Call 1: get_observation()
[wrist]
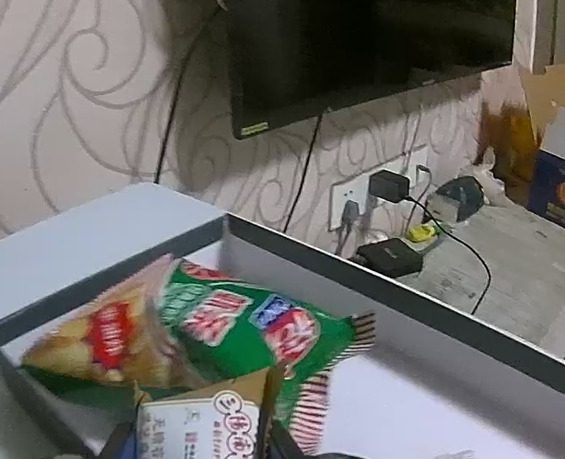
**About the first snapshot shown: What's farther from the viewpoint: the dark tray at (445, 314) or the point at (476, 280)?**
the point at (476, 280)

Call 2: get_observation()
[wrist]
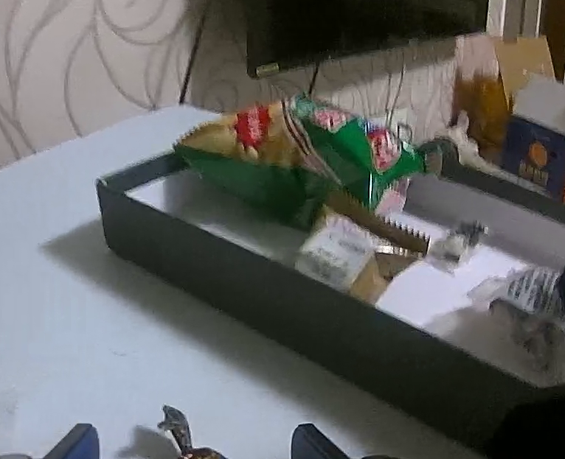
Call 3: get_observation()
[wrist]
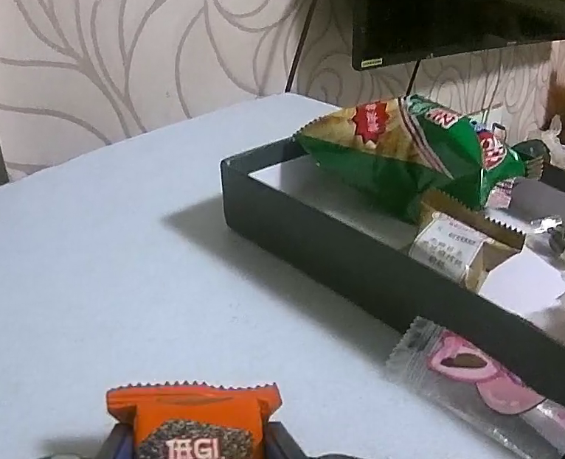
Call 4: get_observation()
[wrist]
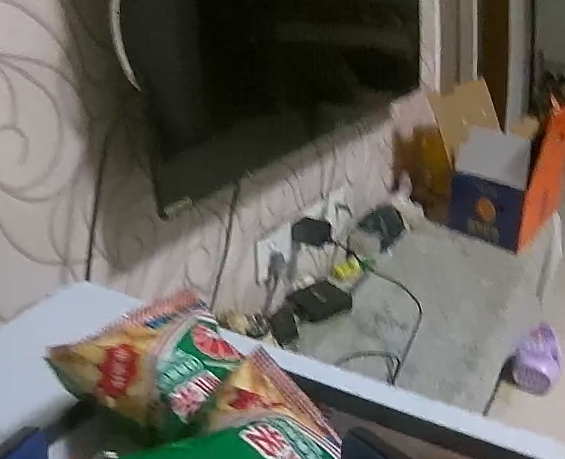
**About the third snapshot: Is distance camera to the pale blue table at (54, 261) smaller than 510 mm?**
yes

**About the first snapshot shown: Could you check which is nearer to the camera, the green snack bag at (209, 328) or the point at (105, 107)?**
the green snack bag at (209, 328)

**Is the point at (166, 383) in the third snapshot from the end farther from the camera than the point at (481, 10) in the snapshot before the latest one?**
no

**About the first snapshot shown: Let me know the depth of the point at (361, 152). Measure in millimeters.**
972 mm

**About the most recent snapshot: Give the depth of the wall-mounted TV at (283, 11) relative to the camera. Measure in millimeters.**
756 mm

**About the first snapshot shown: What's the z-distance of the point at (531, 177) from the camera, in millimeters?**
1372 mm

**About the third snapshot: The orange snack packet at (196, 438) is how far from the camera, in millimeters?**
136 mm

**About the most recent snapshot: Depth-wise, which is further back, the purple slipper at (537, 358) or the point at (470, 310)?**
the purple slipper at (537, 358)

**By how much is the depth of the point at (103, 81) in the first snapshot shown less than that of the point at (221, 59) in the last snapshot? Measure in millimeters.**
95 mm

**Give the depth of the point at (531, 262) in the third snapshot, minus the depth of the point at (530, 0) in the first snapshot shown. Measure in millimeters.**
-1171 mm

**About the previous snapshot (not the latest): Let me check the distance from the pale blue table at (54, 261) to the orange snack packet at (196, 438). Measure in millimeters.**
193 mm

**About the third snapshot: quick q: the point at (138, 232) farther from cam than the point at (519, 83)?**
no

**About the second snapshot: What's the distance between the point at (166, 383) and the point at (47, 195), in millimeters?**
205 mm

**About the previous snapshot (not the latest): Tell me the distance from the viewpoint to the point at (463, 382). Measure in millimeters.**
214 mm

